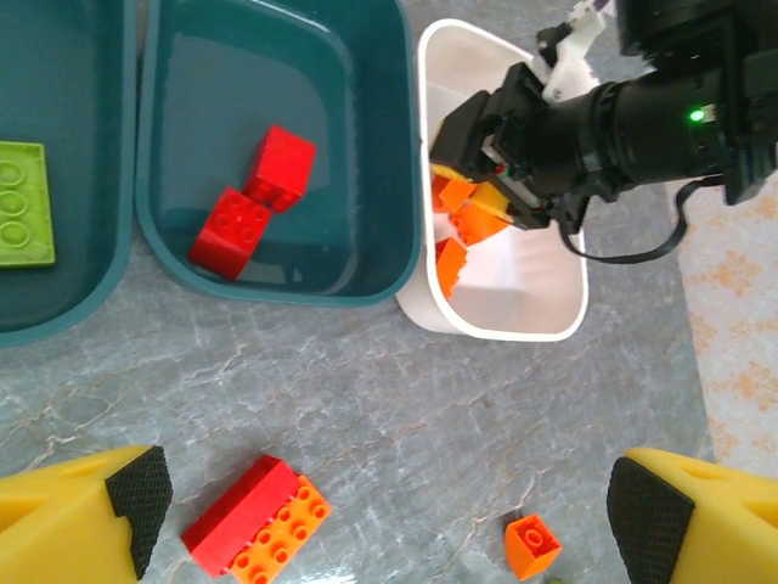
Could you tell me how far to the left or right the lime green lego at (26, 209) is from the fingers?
18.4 centimeters to the left.
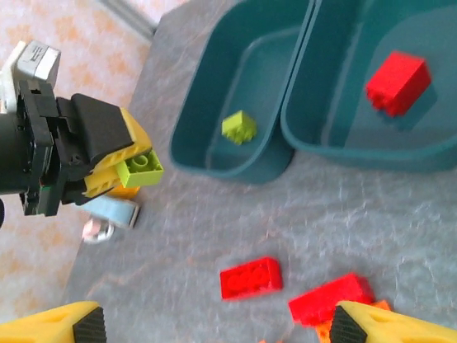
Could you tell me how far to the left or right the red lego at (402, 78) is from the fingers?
15.8 centimeters to the right.
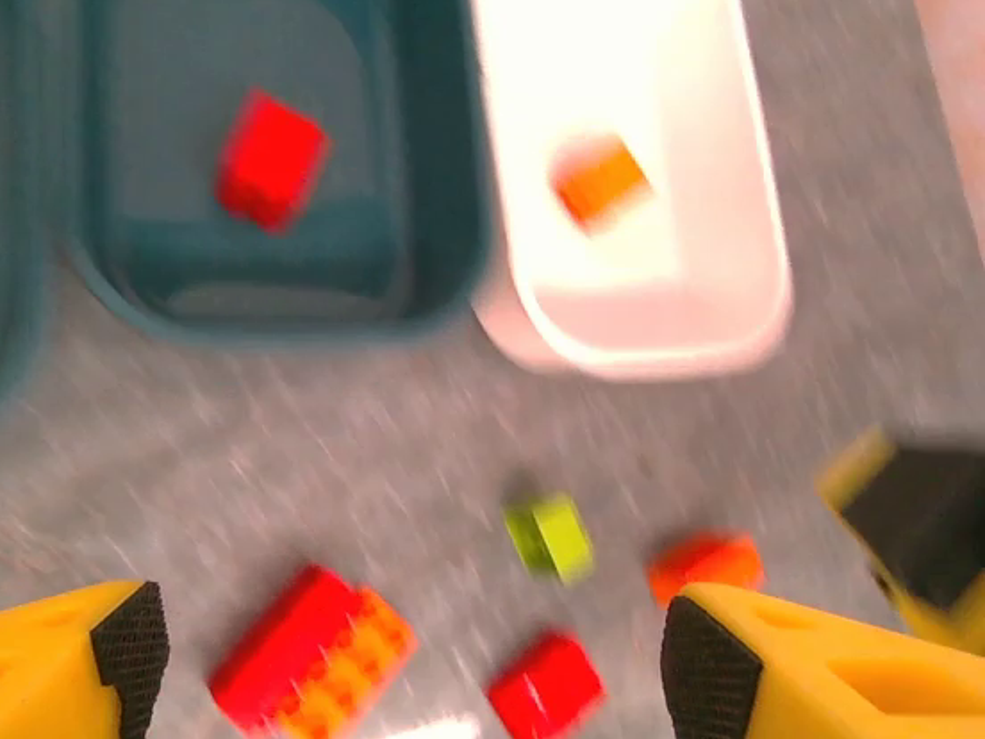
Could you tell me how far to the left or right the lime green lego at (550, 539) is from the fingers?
6.1 centimeters to the right.
